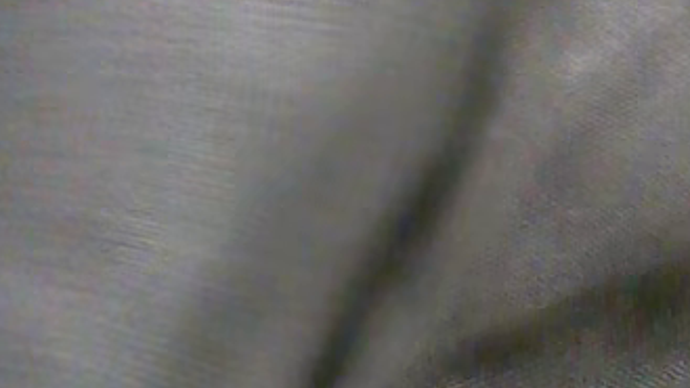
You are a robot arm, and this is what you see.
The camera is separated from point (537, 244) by 4.4 in.
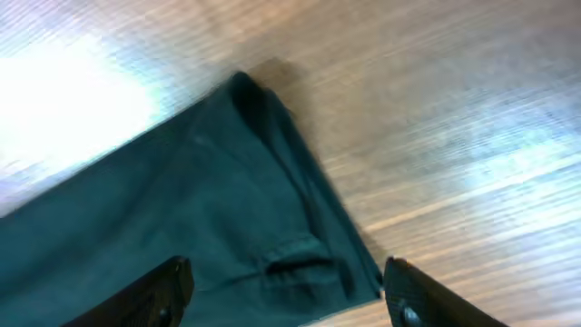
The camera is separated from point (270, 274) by 7.4 in.
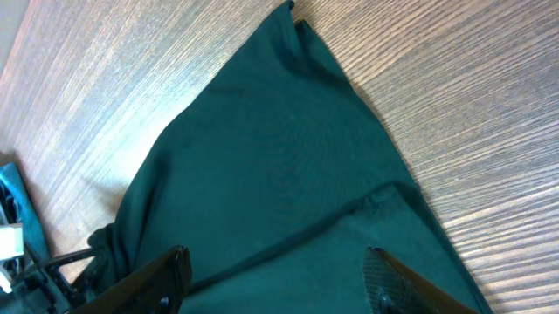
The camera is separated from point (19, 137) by 20.1 in.
